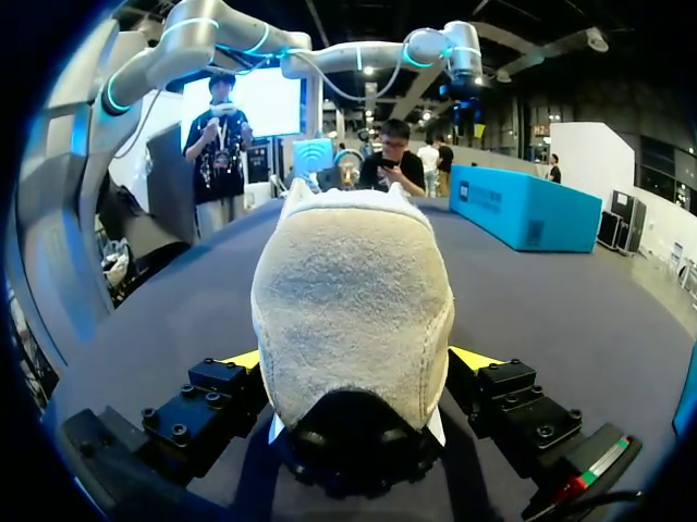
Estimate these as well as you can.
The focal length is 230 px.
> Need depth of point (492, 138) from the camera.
5.22 meters, roughly.
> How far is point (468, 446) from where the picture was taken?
Close to 0.09 meters.
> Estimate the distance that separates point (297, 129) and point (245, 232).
Straight line: 1.54 meters.
